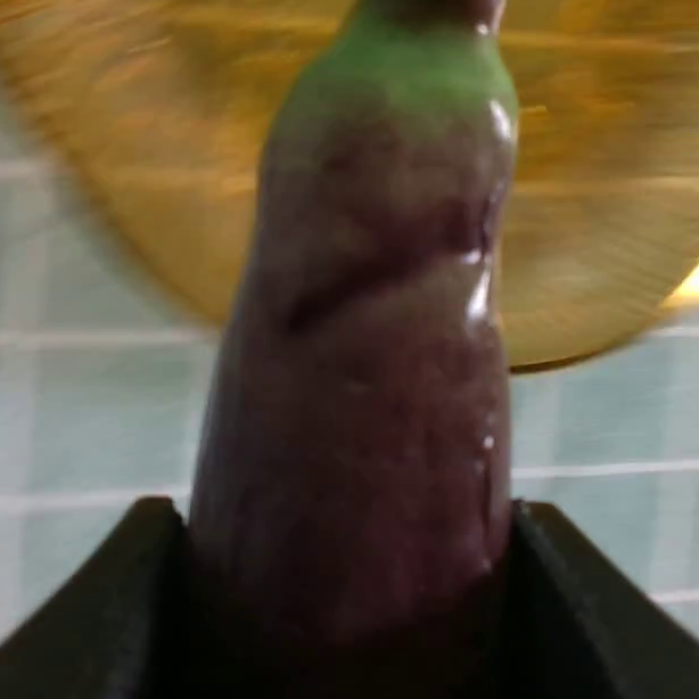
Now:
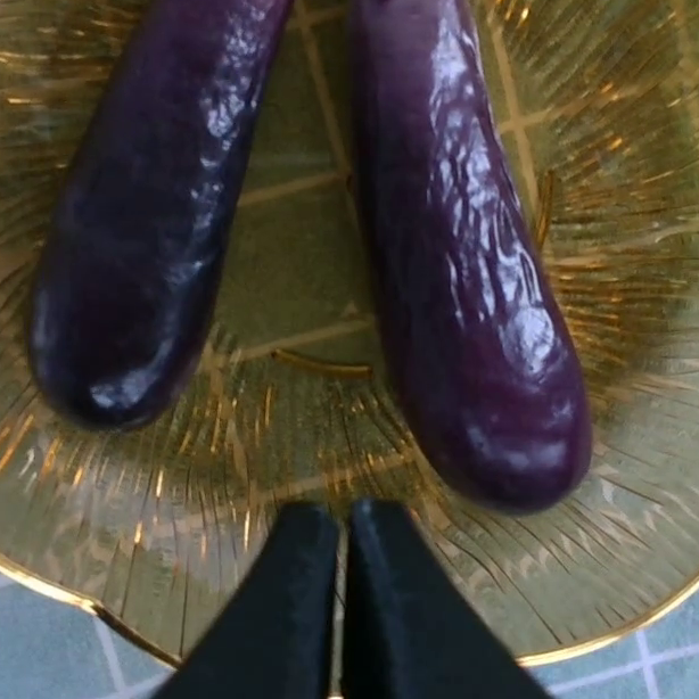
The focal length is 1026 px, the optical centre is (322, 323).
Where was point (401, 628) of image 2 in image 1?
on the gripper
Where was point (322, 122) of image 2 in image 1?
out of view
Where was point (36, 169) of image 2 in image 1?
out of view
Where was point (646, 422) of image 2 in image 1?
[595, 220]
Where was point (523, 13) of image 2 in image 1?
out of view
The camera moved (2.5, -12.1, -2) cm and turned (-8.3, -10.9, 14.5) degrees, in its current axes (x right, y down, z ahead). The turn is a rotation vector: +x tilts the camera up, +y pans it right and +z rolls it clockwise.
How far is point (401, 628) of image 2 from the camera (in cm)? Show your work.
In image 1: it moves with the camera, so can't triangulate
Estimated depth ≈ 8.6 cm
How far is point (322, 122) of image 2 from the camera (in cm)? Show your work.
In image 1: out of view, so can't triangulate
Estimated depth ≈ 26.5 cm
